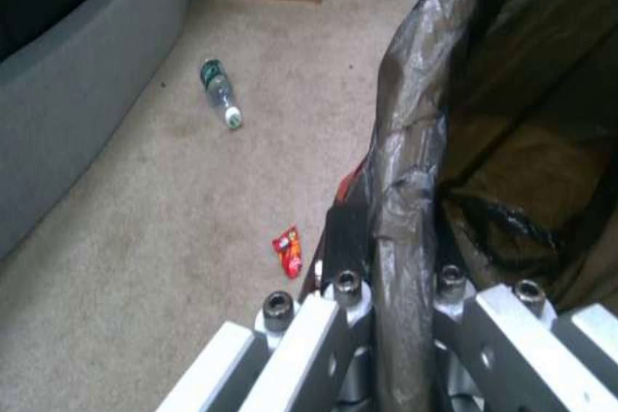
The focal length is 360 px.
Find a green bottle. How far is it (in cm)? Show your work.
Position in the image: (219, 92)
Endpoints: (208, 100), (232, 89)
Size in pixels = √((232 − 208)² + (100 − 89)²) = 26 px
Physical size ≈ 5.8 cm
Depth = focal length × physical size / size in pixels = 360 × 5.8 / 26 = 80.3 cm
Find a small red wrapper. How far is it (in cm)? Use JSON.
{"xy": [286, 251], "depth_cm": 58.6}
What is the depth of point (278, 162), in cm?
72.6
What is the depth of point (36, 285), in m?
0.539
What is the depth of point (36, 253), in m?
0.572
